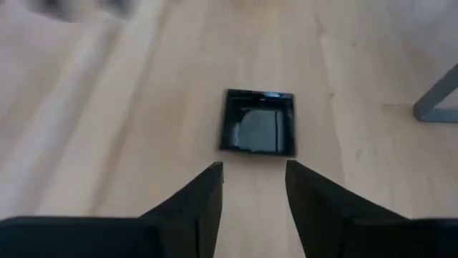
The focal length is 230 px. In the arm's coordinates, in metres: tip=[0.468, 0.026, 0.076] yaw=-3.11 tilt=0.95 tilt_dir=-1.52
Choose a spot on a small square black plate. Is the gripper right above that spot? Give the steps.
Small square black plate: at (259, 122)
Where the gripper would land: (247, 210)
Offset right in the picture ≈ 0.013 m
Offset up in the picture ≈ 0.070 m
Picture right, in the arm's axes = (cos(yaw), sin(yaw)) = (cos(-3.11), sin(-3.11)) = (-1.000, -0.032)
Picture up, in the arm's axes = (-sin(yaw), cos(yaw)) = (0.032, -1.000)
Move = offset right · picture right + offset up · picture up = 0.013 · (-1.000, -0.032) + 0.070 · (0.032, -1.000) = (-0.011, -0.070) m
Goal = tip + move = (0.468, 0.026) + (-0.011, -0.070) = (0.457, -0.044) m
Length of the move = √((-0.011)² + (-0.070)²) = 0.071 m
Lined up (within 0.02 m)? 0.071 ≥ 0.02, so no
